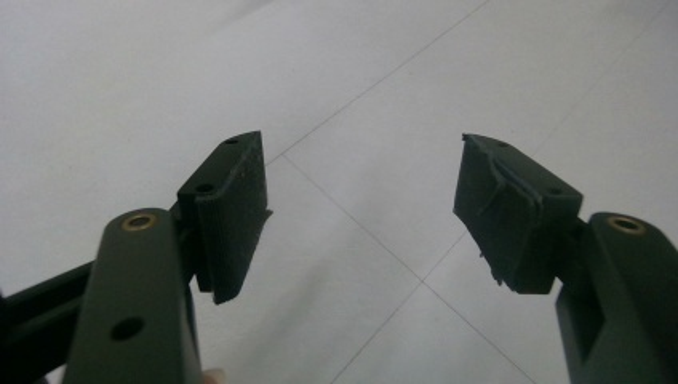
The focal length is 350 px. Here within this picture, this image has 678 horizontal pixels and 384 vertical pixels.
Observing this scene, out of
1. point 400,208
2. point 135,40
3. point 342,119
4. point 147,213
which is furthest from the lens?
point 135,40

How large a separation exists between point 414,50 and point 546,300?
0.158 m

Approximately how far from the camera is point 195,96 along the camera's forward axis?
0.196m

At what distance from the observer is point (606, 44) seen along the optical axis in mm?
222

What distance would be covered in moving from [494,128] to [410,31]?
0.294ft

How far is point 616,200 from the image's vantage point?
165mm

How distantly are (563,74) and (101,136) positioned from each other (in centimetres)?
26.6

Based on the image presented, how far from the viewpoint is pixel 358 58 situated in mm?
213

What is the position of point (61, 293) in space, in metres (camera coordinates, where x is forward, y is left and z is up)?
(0.068, 0.054, -0.020)

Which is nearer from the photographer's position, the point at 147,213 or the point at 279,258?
the point at 147,213

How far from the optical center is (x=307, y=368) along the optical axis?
5.06 inches

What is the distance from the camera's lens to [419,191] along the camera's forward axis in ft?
0.548

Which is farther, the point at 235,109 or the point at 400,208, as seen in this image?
the point at 235,109

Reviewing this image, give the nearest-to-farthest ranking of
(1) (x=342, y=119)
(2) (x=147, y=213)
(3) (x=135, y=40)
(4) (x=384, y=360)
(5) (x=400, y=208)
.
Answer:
(2) (x=147, y=213), (4) (x=384, y=360), (5) (x=400, y=208), (1) (x=342, y=119), (3) (x=135, y=40)

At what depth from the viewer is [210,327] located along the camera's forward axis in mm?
135

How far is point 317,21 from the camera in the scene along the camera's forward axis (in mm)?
230

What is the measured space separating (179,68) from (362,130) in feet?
0.389

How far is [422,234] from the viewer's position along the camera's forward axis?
6.14 inches

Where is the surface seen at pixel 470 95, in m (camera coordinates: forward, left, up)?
(0.199, -0.077, 0.055)

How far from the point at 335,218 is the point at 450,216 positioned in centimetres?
5.3

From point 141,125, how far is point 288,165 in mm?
85

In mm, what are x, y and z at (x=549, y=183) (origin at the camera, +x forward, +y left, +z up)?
(79, -48, 2)

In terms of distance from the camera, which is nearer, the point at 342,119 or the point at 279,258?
the point at 279,258
